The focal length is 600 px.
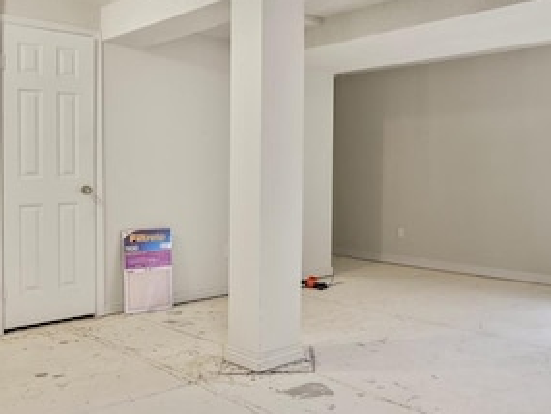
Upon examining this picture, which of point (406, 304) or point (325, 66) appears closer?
point (406, 304)

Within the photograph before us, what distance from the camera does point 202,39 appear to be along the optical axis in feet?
17.8

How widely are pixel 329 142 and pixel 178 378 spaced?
370 centimetres

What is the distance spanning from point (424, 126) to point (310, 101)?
5.30ft

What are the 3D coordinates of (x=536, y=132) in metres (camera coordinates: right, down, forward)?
(2.75, -0.78, 5.98)

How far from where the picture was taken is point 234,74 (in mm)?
3632

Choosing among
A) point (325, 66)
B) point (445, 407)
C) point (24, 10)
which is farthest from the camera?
point (325, 66)

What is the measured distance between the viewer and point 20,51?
451 centimetres

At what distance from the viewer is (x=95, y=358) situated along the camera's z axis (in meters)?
3.91

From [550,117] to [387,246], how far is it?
8.71ft

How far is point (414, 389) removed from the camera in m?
3.20

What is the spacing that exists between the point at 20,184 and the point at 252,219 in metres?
1.96

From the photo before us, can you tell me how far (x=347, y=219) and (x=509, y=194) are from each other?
245cm

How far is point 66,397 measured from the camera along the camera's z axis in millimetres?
3283

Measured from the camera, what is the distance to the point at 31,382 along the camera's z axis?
3.54 metres

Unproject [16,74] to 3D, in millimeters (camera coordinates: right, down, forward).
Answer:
(-1806, -949, 4506)

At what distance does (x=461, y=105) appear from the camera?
6676 millimetres

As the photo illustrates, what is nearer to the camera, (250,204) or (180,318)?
(250,204)

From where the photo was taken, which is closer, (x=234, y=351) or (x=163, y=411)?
(x=163, y=411)

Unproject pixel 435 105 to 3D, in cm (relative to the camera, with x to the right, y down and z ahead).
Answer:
(193, -122, 695)

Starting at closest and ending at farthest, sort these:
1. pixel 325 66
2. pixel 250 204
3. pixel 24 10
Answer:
pixel 250 204, pixel 24 10, pixel 325 66

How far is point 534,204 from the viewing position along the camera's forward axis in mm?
6022

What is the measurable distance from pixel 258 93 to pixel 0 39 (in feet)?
6.89
